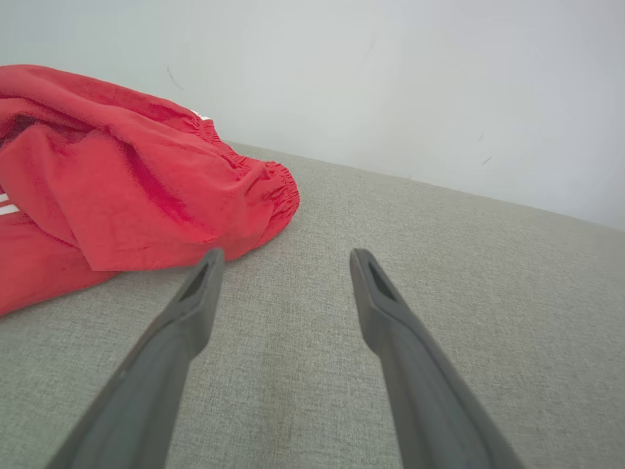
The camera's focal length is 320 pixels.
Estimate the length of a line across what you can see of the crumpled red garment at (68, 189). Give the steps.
Actual span ≈ 14.6 cm
Edge pixels: (38, 66), (92, 285)
Span in the image = √((92 - 38)² + (285 - 66)²) = 226 px
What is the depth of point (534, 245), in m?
0.327
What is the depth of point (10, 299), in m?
0.174
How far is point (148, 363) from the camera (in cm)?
6.7
